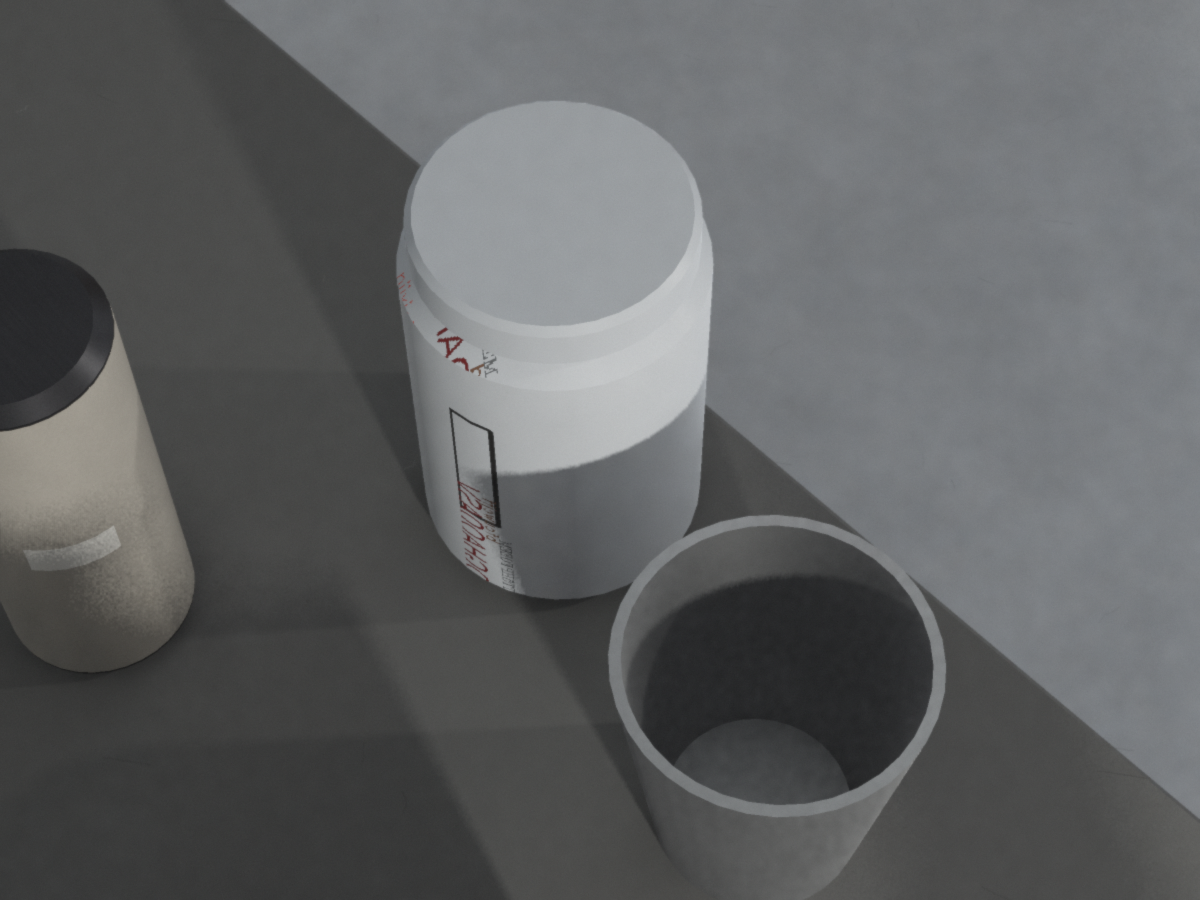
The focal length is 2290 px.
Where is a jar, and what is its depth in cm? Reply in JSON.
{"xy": [557, 344], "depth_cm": 54.9}
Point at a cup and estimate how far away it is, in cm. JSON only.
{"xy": [772, 699], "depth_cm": 62.4}
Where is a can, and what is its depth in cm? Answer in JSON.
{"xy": [80, 479], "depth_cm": 56.2}
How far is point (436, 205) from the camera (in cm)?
56.5
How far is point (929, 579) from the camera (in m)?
1.382
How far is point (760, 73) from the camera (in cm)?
159.8
